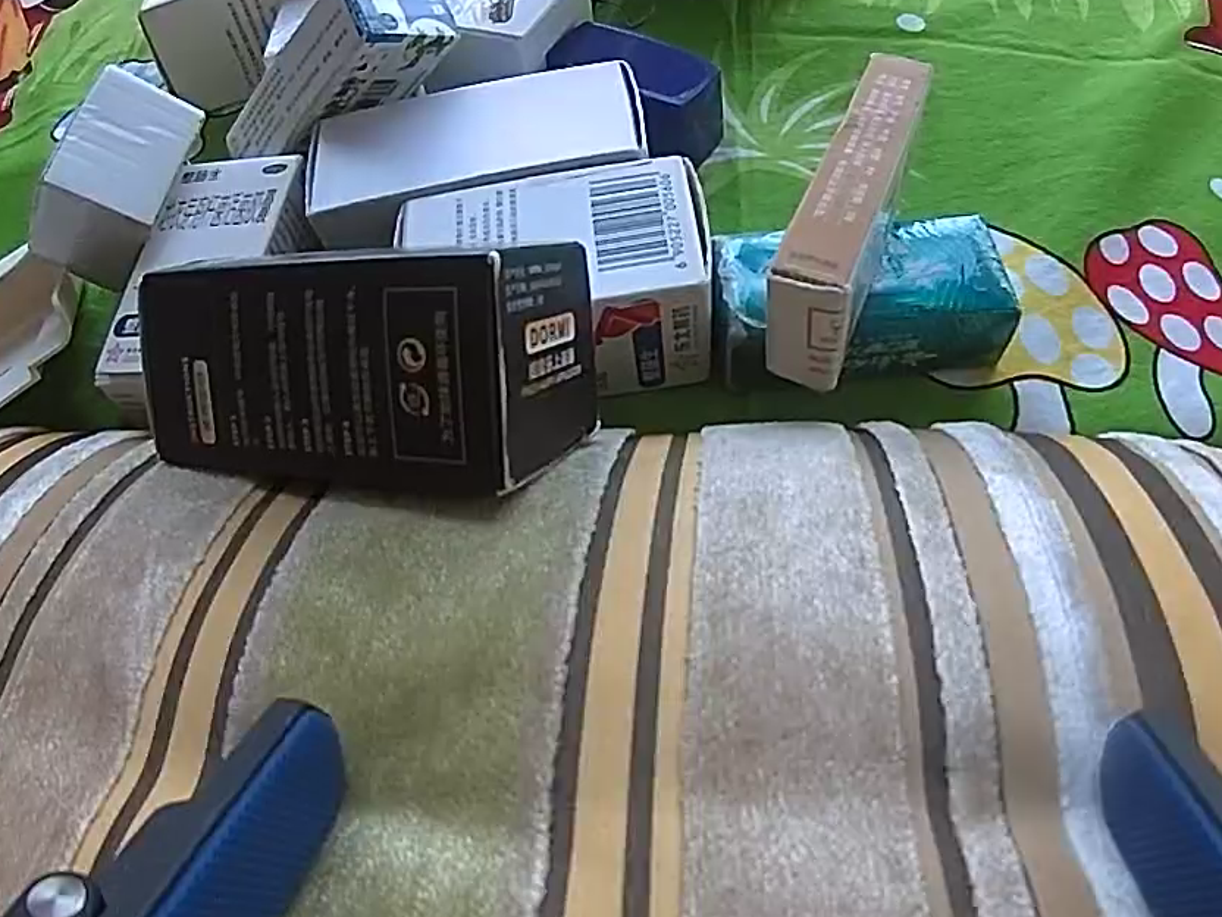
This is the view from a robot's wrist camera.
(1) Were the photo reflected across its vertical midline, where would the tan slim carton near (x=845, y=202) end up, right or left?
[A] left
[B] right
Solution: A
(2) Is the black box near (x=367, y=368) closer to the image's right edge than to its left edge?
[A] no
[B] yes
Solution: A
